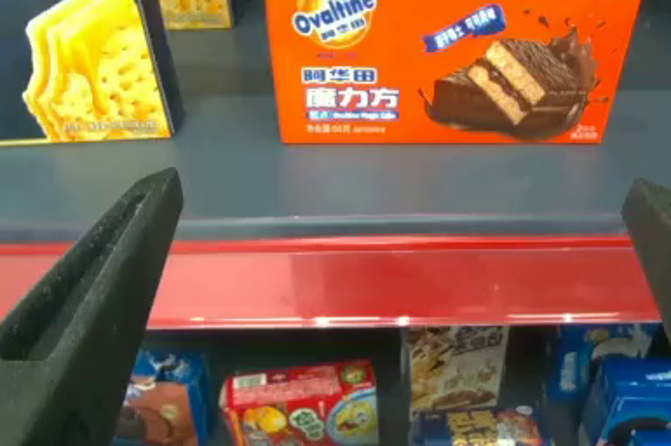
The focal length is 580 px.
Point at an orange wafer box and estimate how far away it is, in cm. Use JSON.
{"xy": [454, 35], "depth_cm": 26.9}
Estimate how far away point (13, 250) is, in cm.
24.5
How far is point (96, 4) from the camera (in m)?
0.267
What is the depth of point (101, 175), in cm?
28.5
